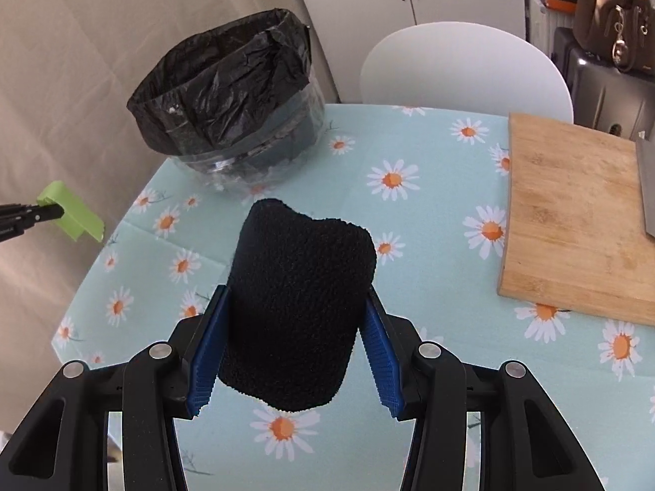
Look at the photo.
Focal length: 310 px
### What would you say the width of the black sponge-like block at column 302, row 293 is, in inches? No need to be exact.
2in

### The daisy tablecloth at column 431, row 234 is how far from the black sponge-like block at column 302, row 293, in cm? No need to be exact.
24cm

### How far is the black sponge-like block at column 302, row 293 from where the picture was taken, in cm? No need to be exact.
10cm

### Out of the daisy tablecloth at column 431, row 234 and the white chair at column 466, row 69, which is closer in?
the daisy tablecloth

